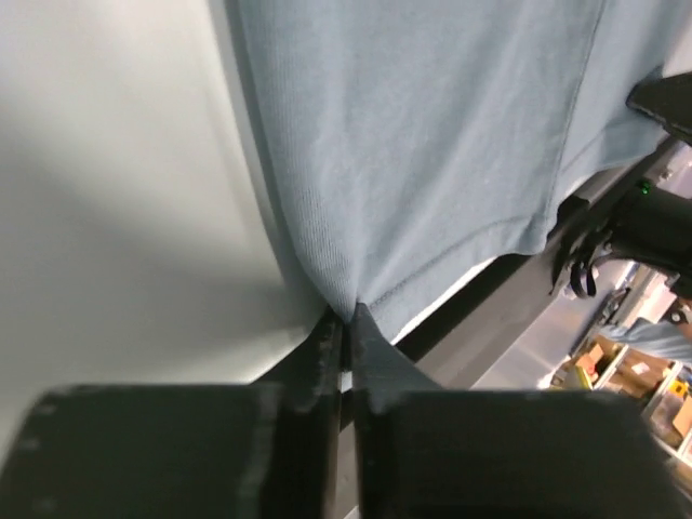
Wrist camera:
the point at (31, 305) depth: 8 centimeters.
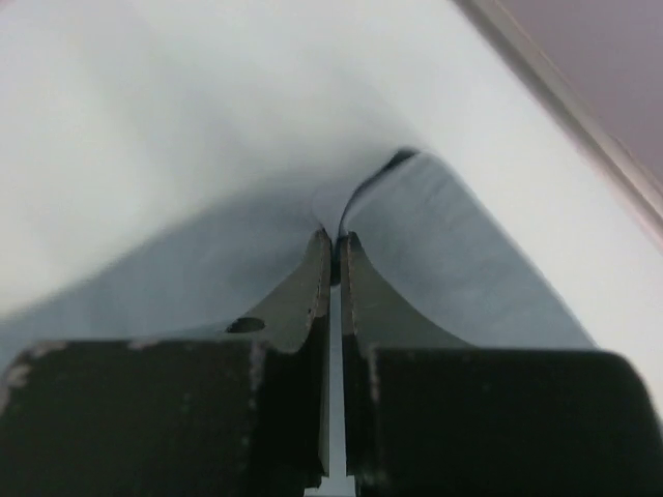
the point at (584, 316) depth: 27 centimeters.
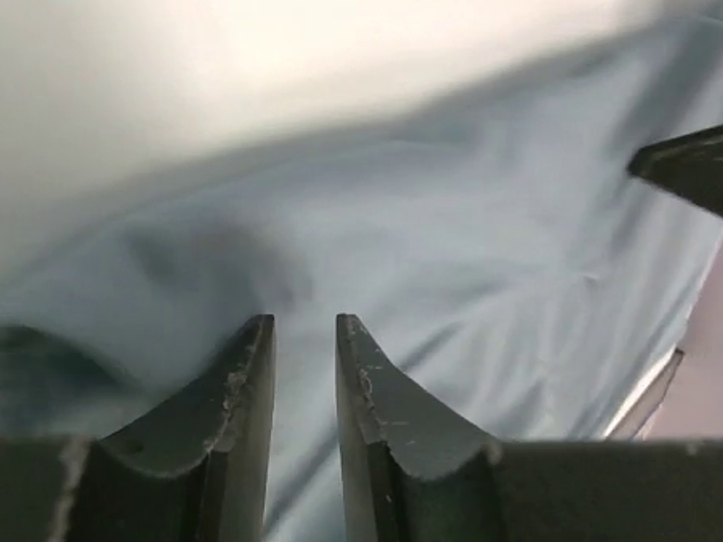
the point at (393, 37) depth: 15 centimeters.
